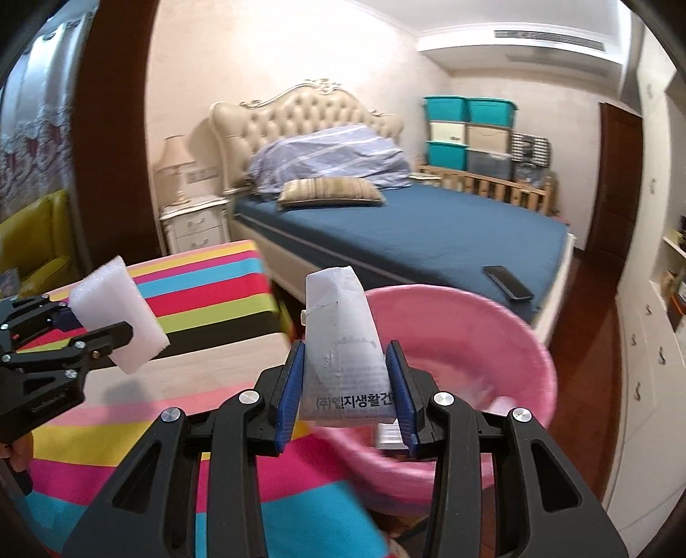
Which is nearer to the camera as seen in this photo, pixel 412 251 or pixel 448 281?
pixel 448 281

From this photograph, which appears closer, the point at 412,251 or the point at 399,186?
the point at 412,251

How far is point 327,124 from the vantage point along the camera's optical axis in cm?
204.8

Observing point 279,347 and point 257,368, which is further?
point 279,347

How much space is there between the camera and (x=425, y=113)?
2.915m

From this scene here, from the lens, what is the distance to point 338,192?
51.09 inches

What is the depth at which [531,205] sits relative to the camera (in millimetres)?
2216

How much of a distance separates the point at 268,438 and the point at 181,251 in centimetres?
174.6

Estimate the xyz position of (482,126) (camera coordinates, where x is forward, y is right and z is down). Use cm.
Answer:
(234.4, 157.5, -180.8)

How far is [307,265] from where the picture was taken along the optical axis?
46.12 inches

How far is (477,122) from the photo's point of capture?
93.59 inches

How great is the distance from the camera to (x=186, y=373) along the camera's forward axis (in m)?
0.211

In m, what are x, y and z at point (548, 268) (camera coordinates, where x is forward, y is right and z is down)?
(0.731, 0.712, -0.053)

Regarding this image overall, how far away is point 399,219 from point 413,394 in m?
1.117

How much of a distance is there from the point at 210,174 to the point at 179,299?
1.821 metres

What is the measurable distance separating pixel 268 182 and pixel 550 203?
2.933 metres

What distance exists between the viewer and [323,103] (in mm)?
1943

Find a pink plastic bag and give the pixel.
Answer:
(506, 318)
